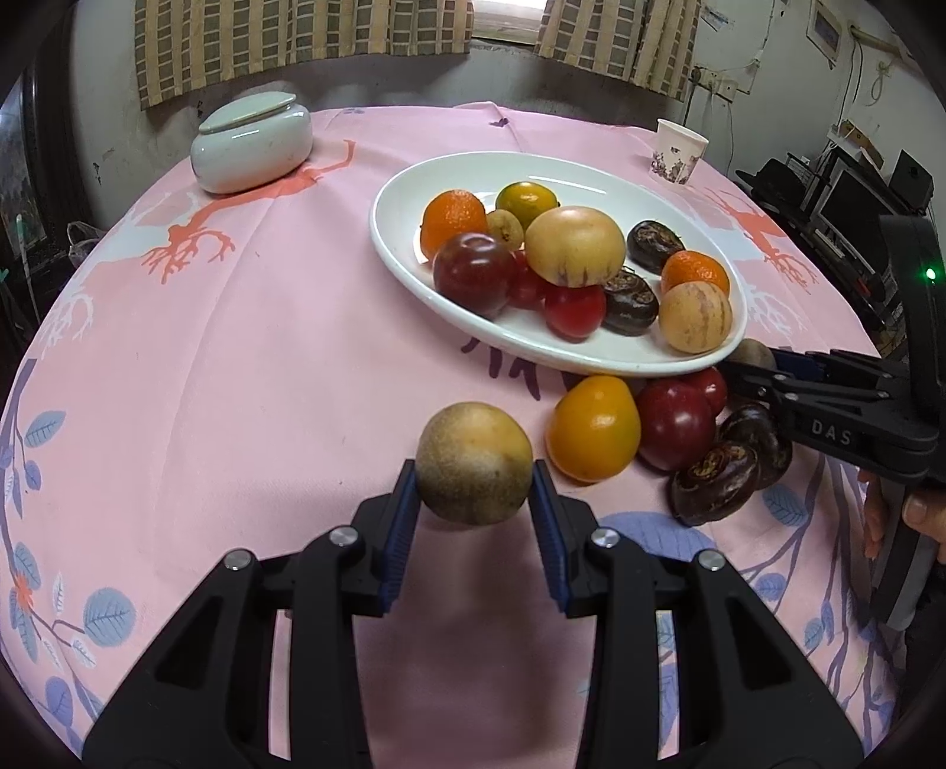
Q1. Is the width of the round tan-brown fruit at (474, 455) smaller than 7.5 cm?
A1. yes

Q2. Is the round tan-brown fruit at (474, 455) at a smaller or larger distance from the camera than the paper cup? Say closer or farther.
A2. closer

Q3. The round tan-brown fruit at (474, 455) doesn't move. Which way, right or left, does the paper cup need to travel in the image to reach it?
A3. left

Q4. Considering only the image's vertical axis, to reach the paper cup, which way does the round tan-brown fruit at (474, 455) need to move?
A4. up

